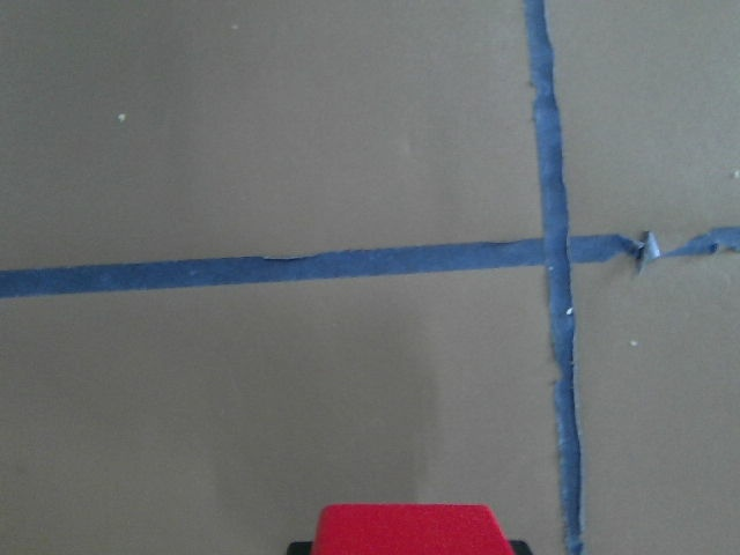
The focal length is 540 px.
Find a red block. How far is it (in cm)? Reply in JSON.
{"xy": [350, 528], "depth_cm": 14.2}
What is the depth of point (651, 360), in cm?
20.2
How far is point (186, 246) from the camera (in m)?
0.20
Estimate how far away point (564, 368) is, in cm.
20.1
